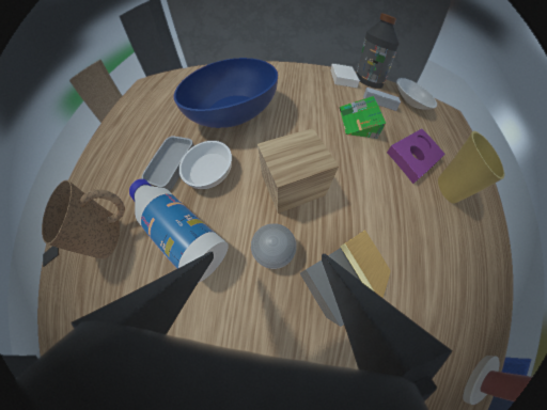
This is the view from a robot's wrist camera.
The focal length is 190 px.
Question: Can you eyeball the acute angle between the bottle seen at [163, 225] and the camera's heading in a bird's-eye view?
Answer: Around 50°

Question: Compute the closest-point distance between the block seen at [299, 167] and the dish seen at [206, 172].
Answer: Around 36 millimetres

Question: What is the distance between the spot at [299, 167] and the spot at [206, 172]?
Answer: Around 126 millimetres

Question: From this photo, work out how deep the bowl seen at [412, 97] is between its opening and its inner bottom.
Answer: Around 28 millimetres

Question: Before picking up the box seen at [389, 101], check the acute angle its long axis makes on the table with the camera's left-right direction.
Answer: Around 12°

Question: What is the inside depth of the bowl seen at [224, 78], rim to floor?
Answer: Around 60 millimetres

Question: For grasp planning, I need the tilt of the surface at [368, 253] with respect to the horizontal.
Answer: Around 47°

